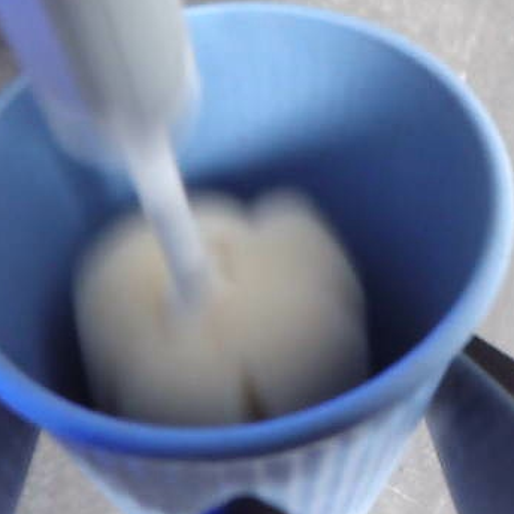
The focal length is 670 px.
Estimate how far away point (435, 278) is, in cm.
10.8
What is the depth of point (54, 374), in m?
0.105
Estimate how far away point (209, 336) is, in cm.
10.4
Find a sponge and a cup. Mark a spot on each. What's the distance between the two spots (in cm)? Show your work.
Sponge: at (226, 307), depth ≈ 10.7 cm
Cup: at (238, 106), depth ≈ 12.4 cm
Gap across the image ≈ 3.4 cm
Depth gap = 12.4 - 10.7 = 1.7 cm
Total distance = sqrt(gap across the image^2 + depth gap^2) = sqrt(3.4^2 + 1.7^2) = 3.8 cm
